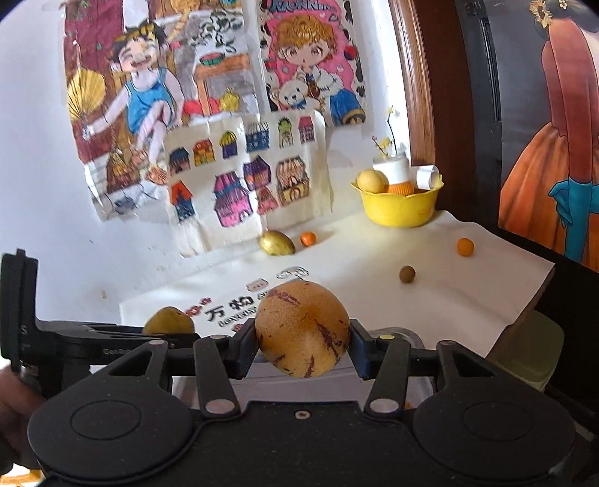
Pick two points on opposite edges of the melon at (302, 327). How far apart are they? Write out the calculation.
True size ≈ 4.0 cm
Edge pixels: (274, 365), (330, 291)
Size in pixels = √((330 − 274)² + (365 − 291)²) = 93 px
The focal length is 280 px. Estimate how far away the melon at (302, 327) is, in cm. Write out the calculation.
Depth = focal length × true size ÷ size in pixels = 280 × 4.0 ÷ 93 = 12.0 cm
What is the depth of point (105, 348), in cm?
14.9
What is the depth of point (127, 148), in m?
0.412
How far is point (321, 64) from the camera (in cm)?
51.8
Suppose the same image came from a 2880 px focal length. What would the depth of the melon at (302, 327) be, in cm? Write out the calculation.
Depth = focal length × true size ÷ size in pixels = 2880 × 4.0 ÷ 93 = 123.9 cm
